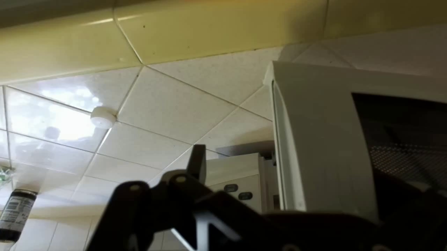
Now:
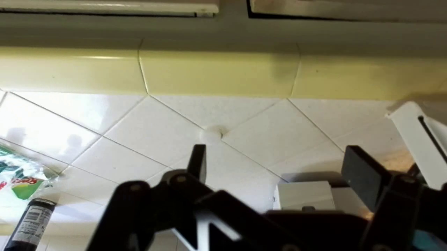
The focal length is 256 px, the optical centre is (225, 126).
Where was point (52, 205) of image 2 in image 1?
[31, 194]
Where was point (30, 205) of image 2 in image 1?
[11, 196]
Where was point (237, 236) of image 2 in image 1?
on the gripper
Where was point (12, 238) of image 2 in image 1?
out of view
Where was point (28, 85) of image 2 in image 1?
out of view
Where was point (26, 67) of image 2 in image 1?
out of view
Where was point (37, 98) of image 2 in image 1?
out of view
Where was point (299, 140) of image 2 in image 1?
[202, 111]
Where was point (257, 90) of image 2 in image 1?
[100, 62]
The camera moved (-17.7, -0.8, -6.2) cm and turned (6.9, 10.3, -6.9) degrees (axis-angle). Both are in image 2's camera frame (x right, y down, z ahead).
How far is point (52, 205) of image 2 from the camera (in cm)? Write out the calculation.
Same point in image 1: (31, 194)
Lens distortion: small
With the camera's turn undone = (31, 194) rotated by (-6.9, -10.3, 6.9) degrees = (-76, 212)
Parallax in x = -76 - 52 = -128 px
Pixels from centre = -76 - 225 = -301 px
Depth = (focal length · move right - pixels from centre · move ahead) / parallax = (256 · (-17.7) - (-301) · (-6.2)) / (-128) = (-4531.2 - 1866.2) / (-128) = -6397.4 / (-128) = 50.0 cm
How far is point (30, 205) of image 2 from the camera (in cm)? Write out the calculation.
Same point in image 1: (11, 196)
Lens distortion: small
With the camera's turn undone = (11, 196) rotated by (-6.9, -10.3, 6.9) degrees = (-106, 212)
Parallax in x = -106 - 30 = -136 px
Pixels from centre = -106 - 225 = -331 px
Depth = (focal length · move right - pixels from centre · move ahead) / parallax = (256 · (-17.7) - (-331) · (-6.2)) / (-136) = (-4531.2 - 2052.2) / (-136) = -6583.4 / (-136) = 48.4 cm
